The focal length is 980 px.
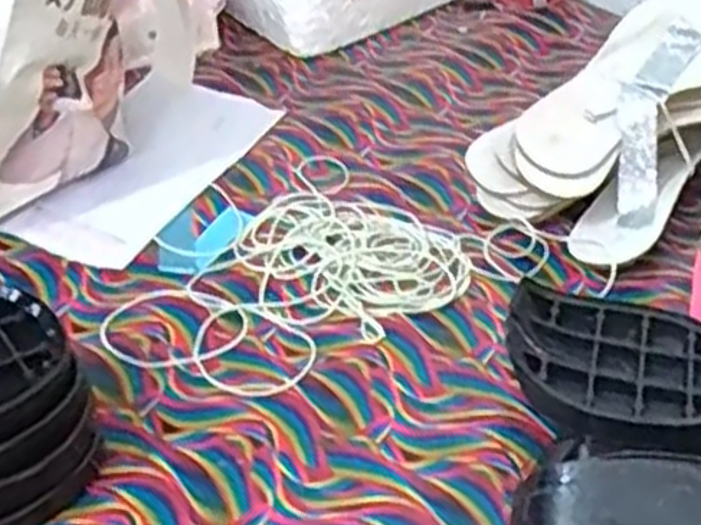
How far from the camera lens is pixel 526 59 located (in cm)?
83.8

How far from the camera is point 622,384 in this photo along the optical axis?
0.502 meters

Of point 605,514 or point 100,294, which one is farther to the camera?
point 100,294

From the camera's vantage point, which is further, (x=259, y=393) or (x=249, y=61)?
(x=249, y=61)

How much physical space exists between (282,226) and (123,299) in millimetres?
115

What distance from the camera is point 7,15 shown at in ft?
2.027

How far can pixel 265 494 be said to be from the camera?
0.506m

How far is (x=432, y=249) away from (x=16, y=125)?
28.1 cm

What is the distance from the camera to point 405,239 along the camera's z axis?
0.649 metres

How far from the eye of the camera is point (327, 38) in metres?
0.845

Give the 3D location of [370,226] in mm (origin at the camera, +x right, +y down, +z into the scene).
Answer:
(14, -24, 656)

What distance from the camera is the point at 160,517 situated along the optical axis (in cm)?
50.1

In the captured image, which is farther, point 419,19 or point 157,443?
point 419,19

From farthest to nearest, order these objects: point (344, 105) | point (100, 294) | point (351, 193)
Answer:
1. point (344, 105)
2. point (351, 193)
3. point (100, 294)

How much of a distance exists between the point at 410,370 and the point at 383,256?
0.315 ft

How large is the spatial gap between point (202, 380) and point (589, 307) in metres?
0.222

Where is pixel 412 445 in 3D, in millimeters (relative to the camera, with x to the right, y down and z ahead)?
(33, 97, 527)

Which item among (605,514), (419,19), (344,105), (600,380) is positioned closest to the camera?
(605,514)

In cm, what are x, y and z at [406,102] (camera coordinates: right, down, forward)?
(4.5, -12.9, 78.0)

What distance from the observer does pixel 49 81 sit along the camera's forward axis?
0.643 metres

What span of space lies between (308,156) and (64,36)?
0.194 m

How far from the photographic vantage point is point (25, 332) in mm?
498

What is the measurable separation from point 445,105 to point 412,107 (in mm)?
27
